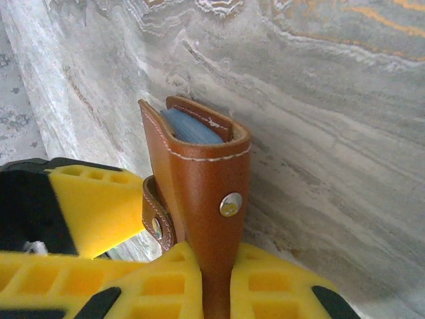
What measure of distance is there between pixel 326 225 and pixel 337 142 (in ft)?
0.090

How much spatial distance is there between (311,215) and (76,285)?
0.252ft

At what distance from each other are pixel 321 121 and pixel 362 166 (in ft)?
0.052

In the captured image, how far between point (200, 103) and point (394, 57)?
0.229ft

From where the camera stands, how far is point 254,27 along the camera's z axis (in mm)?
78

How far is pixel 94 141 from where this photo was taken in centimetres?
24.6

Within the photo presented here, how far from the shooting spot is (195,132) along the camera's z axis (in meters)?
0.092

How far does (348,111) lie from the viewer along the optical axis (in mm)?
65

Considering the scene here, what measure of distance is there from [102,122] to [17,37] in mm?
306

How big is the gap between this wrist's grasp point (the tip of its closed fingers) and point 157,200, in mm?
40

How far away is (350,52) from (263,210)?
0.061 metres

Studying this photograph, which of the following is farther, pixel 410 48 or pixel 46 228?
pixel 46 228

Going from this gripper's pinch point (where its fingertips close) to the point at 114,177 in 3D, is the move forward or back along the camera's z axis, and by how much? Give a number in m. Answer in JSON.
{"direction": "forward", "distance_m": 0.053}

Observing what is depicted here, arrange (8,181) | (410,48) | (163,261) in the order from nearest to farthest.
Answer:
1. (410,48)
2. (163,261)
3. (8,181)

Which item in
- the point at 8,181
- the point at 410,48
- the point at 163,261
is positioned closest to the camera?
the point at 410,48

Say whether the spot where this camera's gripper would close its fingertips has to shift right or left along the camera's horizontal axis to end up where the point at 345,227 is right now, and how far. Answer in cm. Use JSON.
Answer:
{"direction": "right", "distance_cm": 3.8}

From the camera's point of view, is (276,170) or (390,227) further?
(276,170)

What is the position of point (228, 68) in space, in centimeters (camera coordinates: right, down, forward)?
(0.5, -3.2, 9.1)

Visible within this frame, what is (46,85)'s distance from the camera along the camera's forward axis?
33.3cm

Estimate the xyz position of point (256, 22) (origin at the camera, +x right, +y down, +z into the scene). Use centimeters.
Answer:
(1.3, -4.1, 7.7)

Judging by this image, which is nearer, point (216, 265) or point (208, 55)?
point (216, 265)

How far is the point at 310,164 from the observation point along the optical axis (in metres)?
0.078

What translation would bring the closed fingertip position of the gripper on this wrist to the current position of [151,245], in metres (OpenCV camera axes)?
(-0.053, 0.036, 0.123)

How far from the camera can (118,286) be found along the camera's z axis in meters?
0.064

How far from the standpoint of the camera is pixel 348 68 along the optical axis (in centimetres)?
6.2

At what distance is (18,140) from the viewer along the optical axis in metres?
0.511

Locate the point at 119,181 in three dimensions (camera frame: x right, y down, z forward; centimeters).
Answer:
(-5.4, 1.2, 14.7)
